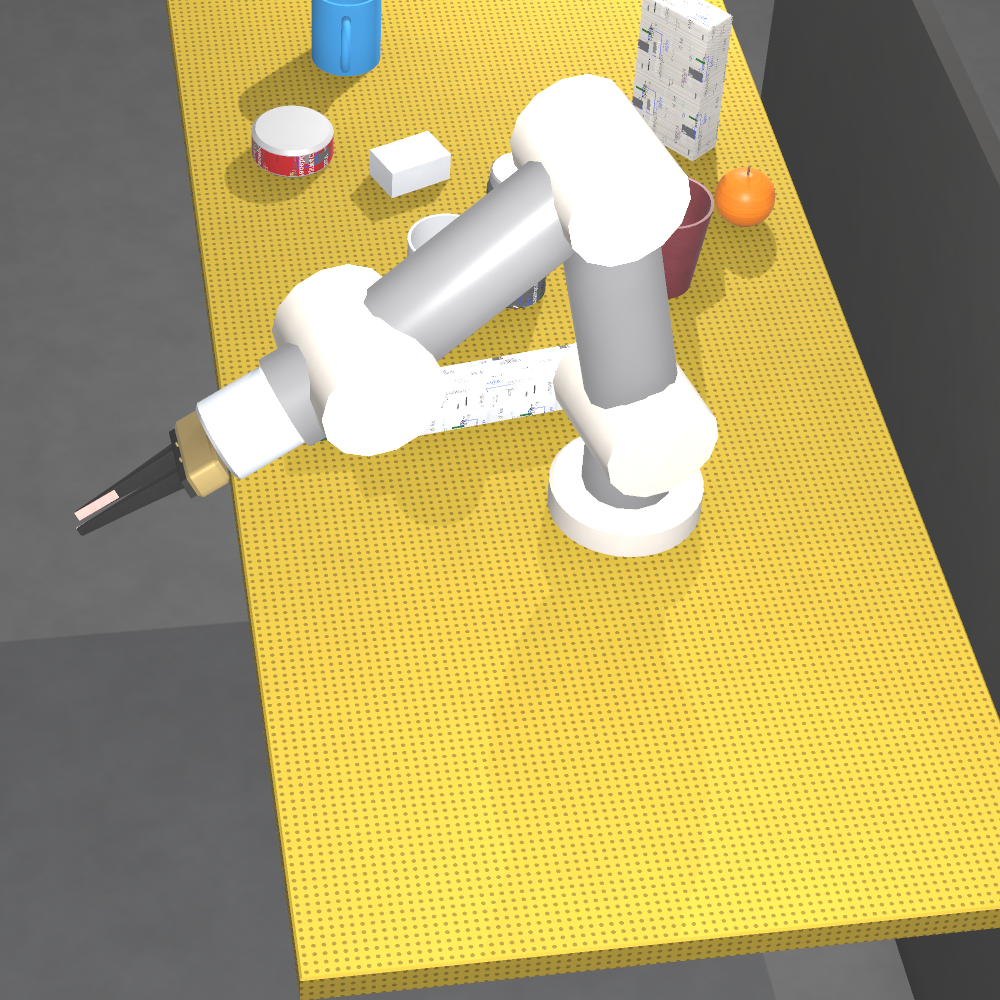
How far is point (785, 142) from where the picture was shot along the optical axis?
3.275 metres

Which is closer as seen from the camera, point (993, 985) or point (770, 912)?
point (770, 912)

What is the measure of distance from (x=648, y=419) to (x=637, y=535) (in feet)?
0.434

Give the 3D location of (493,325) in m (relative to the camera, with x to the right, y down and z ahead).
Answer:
(-0.006, -0.171, 2.704)

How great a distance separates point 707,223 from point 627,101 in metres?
0.472

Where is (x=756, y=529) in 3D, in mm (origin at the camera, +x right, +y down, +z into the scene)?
(234, 27, 2518)

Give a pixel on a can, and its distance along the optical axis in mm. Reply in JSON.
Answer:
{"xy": [292, 141], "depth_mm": 2842}

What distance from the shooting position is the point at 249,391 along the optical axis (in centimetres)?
222.9

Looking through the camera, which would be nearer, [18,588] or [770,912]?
[770,912]

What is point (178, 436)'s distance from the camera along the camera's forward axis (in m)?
2.280

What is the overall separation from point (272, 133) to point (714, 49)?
0.462 meters

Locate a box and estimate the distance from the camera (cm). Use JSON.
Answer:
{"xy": [682, 72], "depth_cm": 285.1}

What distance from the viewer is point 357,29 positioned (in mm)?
2948

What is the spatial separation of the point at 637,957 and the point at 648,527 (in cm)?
43.6

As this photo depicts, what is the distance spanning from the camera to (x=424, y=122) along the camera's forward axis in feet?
9.629

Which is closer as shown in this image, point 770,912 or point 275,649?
point 770,912

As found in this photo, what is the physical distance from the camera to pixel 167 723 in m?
3.249

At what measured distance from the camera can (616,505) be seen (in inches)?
97.49

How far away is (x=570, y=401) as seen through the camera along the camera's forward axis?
244.2 centimetres
